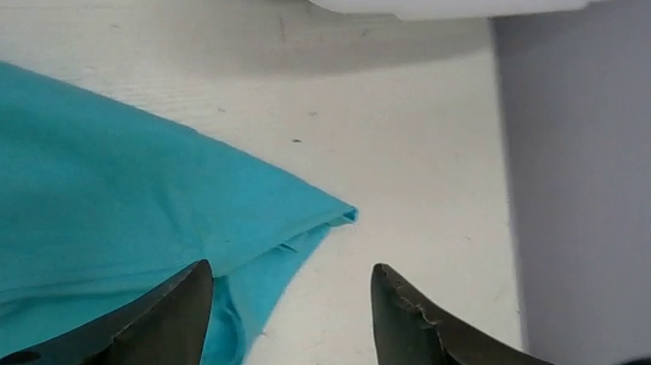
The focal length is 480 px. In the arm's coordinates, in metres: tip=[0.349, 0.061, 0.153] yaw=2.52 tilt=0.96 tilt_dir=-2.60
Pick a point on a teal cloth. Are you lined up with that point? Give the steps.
Teal cloth: pixel (68, 197)
Spot straight below the gripper: (186, 245)
Gap right in the image: about -0.057 m
Gap up in the image: about 0.024 m
Image right, in the arm's axes = (cos(yaw), sin(yaw)) = (cos(2.52), sin(2.52)) = (-0.813, 0.582)
Image up, in the arm's axes = (-sin(yaw), cos(yaw)) = (-0.582, -0.813)
Move = gap right * image right + gap up * image up = -0.057 * (-0.813, 0.582) + 0.024 * (-0.582, -0.813) = (0.032, -0.053) m
New position = tip + move = (0.349, 0.061) + (0.032, -0.053) = (0.381, 0.008) m
Length of the move = sqrt(0.032^2 + (-0.053)^2) = 0.062 m
Lined up (within 0.02 m)? 0.062 >= 0.02, so no
